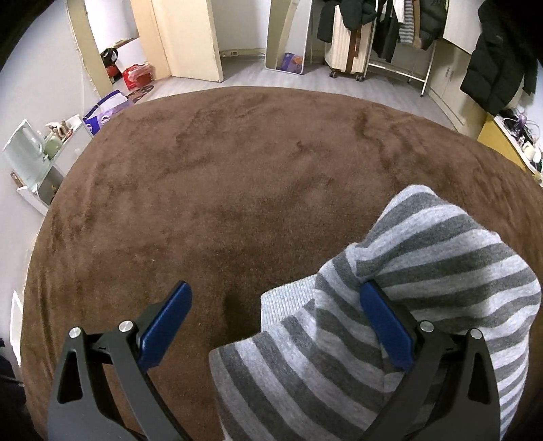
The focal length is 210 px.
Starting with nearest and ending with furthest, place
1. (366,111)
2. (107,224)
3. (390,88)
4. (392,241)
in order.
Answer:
(392,241), (107,224), (366,111), (390,88)

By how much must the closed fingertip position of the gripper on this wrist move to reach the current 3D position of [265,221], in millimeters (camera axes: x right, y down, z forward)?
(-6, -37, 31)

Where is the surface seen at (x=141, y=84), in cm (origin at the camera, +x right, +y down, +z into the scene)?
(-131.2, -139.2, 142.9)

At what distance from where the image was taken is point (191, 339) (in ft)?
0.40

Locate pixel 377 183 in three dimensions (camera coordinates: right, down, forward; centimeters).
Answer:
(10.0, -3.9, 17.9)

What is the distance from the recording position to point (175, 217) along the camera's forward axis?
16.4 cm

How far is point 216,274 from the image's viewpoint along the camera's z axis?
14.3 centimetres

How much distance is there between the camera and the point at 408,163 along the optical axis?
0.640ft

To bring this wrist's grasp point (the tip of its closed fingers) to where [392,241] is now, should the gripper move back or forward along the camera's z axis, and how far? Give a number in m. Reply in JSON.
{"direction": "back", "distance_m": 0.039}

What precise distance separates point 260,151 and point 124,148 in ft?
0.61

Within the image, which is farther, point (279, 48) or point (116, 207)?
point (279, 48)

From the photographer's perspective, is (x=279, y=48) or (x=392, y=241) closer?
(x=392, y=241)

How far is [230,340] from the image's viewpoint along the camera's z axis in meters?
0.12

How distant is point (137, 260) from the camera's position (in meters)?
0.15

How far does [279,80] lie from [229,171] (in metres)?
1.37

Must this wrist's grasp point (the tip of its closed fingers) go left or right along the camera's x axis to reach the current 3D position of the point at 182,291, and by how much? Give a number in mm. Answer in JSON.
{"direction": "left", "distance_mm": 48}

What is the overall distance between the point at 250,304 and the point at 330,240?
0.07m

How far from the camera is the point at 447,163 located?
0.653ft

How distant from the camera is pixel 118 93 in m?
0.80

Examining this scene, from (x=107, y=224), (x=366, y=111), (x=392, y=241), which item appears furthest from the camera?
(x=366, y=111)

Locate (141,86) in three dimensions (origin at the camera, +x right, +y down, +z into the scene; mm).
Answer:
(-1317, -1380, 1437)

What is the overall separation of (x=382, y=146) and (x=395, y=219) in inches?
6.21

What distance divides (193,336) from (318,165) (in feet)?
0.58

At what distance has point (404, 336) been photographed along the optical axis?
2.38 inches

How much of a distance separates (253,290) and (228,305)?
0.02 meters

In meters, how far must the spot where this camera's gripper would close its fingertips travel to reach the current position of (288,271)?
0.02

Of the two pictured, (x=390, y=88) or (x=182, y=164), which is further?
(x=390, y=88)
